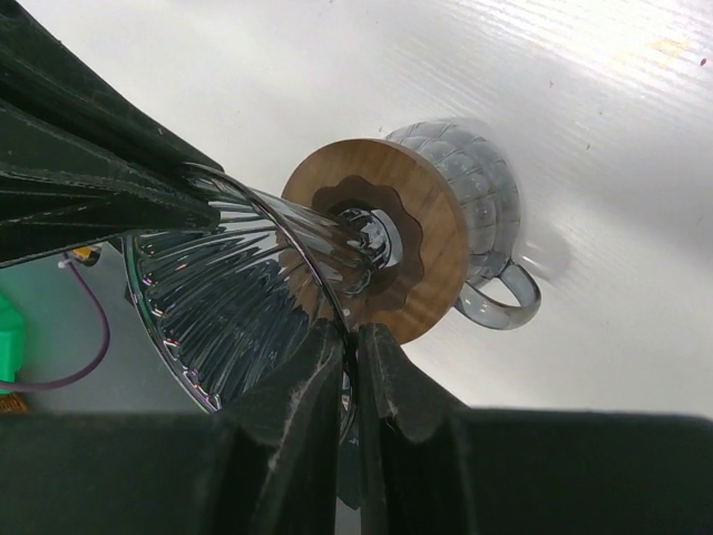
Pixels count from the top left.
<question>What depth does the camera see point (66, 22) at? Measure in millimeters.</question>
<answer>It's about 457mm away.</answer>
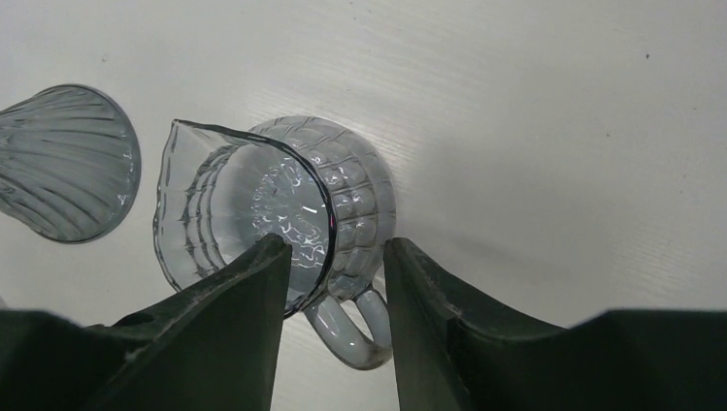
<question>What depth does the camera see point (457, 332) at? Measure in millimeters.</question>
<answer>It's about 67mm away.</answer>
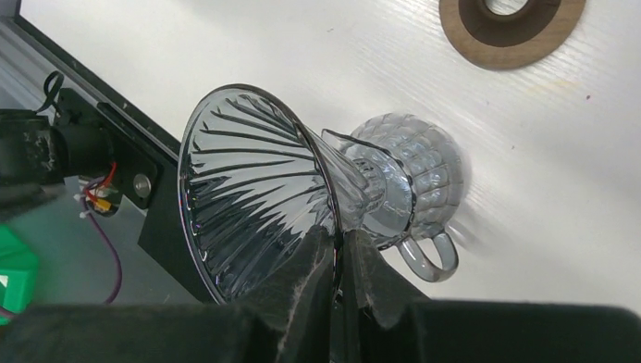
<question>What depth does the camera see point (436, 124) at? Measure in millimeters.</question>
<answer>It's about 329mm away.</answer>
